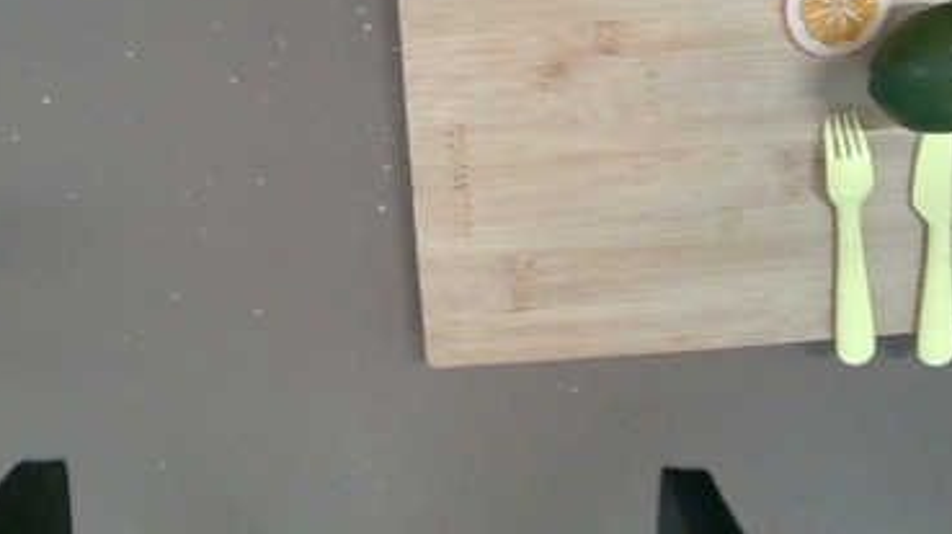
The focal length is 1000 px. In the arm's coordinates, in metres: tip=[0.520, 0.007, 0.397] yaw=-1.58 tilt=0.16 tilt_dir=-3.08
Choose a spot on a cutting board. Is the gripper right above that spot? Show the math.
Cutting board: pixel (615, 109)
Where the gripper would land: (404, 44)
Gap right in the image ≈ 0.115 m
Gap up in the image ≈ -0.037 m
Image right, in the arm's axes = (cos(yaw), sin(yaw)) = (cos(-1.58), sin(-1.58)) = (-0.009, -1.000)
Image up, in the arm's axes = (-sin(yaw), cos(yaw)) = (1.000, -0.009)
Move = gap right * image right + gap up * image up = 0.115 * (-0.009, -1.000) + (-0.037) * (1.000, -0.009) = (-0.038, -0.115) m
Goal = tip + move = (0.520, 0.007) + (-0.038, -0.115) = (0.482, -0.108) m
Distance to move = sqrt((-0.038)^2 + (-0.115)^2) = 0.121 m
Lined up (within 0.02 m)? 0.121 >= 0.02, so no
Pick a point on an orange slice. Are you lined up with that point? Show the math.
Orange slice: pixel (837, 1)
Where the gripper would land: (404, 44)
Gap right in the image ≈ 0.230 m
Gap up in the image ≈ 0.022 m
Image right, in the arm's axes = (cos(yaw), sin(yaw)) = (cos(-1.58), sin(-1.58)) = (-0.009, -1.000)
Image up, in the arm's axes = (-sin(yaw), cos(yaw)) = (1.000, -0.009)
Move = gap right * image right + gap up * image up = 0.230 * (-0.009, -1.000) + 0.022 * (1.000, -0.009) = (0.020, -0.230) m
Goal = tip + move = (0.520, 0.007) + (0.020, -0.230) = (0.540, -0.223) m
Distance to move = sqrt(0.020^2 + (-0.230)^2) = 0.231 m
Lined up (within 0.02 m)? 0.231 >= 0.02, so no
